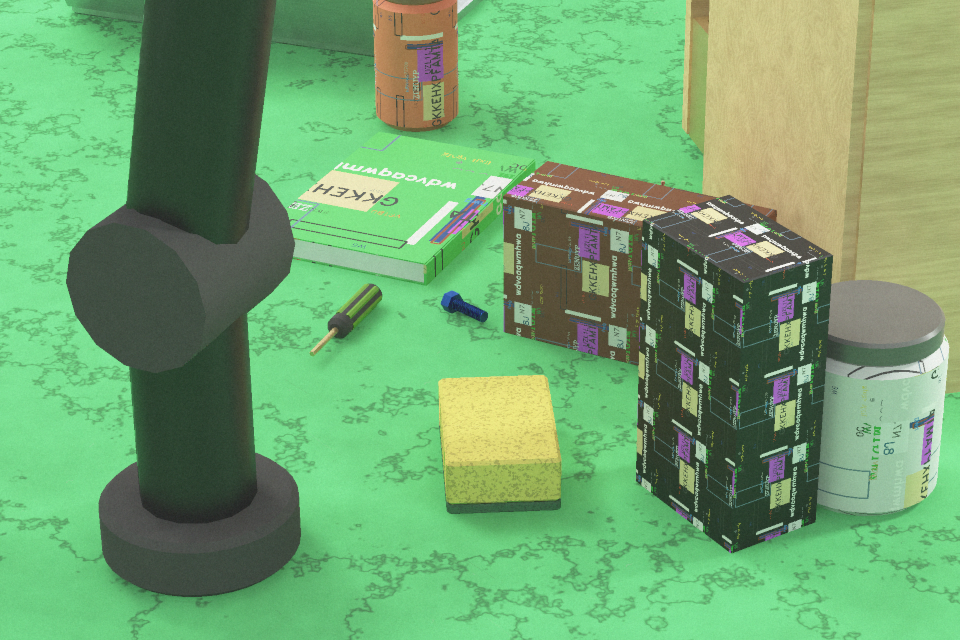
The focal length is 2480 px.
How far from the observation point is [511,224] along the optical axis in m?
1.591

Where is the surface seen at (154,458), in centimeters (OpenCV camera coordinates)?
(-17.7, 7.5, 135.0)

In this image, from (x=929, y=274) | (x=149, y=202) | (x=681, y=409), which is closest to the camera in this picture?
(x=149, y=202)

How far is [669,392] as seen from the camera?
1.406 metres

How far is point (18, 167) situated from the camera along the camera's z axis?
1.871 meters

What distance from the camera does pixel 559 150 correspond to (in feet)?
6.206

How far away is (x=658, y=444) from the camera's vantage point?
1.431m

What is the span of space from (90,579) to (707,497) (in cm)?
34.8

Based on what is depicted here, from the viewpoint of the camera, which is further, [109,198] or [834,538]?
[109,198]

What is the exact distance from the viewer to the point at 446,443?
4.720ft

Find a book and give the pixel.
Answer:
[403, 206]

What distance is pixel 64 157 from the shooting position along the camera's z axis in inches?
74.27

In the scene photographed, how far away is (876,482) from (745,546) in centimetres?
8.5

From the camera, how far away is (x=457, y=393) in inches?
58.64

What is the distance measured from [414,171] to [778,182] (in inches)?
12.91

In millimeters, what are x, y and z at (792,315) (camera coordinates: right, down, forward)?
(169, -2, 1345)

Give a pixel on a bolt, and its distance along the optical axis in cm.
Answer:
(458, 304), 164.9 cm

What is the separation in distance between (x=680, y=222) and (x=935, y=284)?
8.59 inches

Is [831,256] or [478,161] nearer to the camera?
[831,256]
